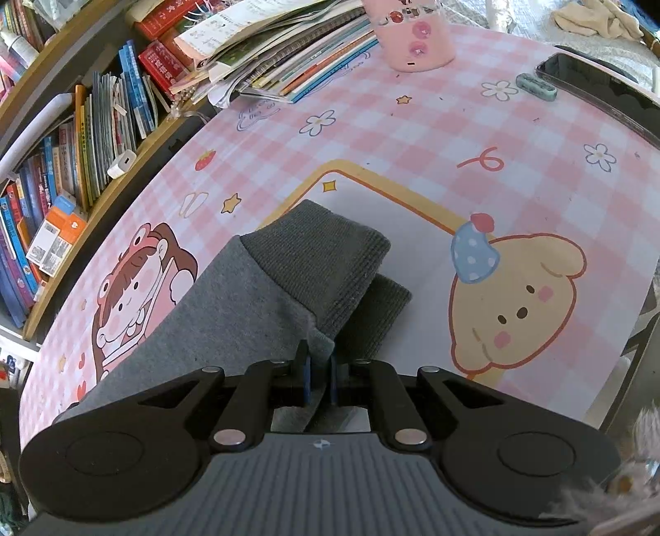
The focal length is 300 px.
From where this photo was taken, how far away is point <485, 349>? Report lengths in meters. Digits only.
0.143

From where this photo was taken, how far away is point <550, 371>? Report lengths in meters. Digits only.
0.120

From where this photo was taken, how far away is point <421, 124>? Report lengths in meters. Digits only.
0.237

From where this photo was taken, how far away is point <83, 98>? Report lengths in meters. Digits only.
0.376

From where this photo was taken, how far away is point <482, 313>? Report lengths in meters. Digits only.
0.152

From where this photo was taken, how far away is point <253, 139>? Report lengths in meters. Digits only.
0.353

